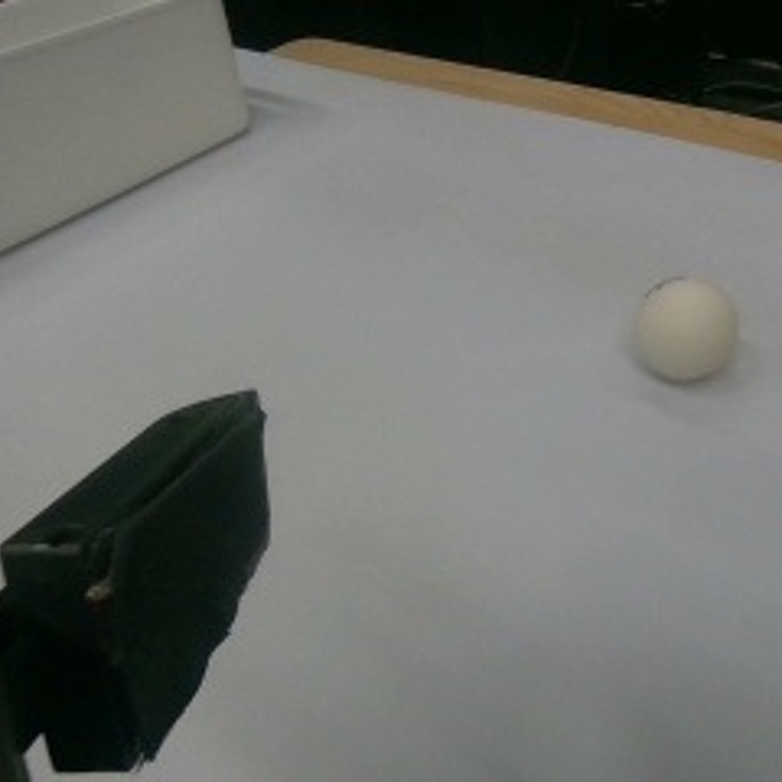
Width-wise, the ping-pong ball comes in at 3.8 cm.
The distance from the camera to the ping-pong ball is 26.5 cm.
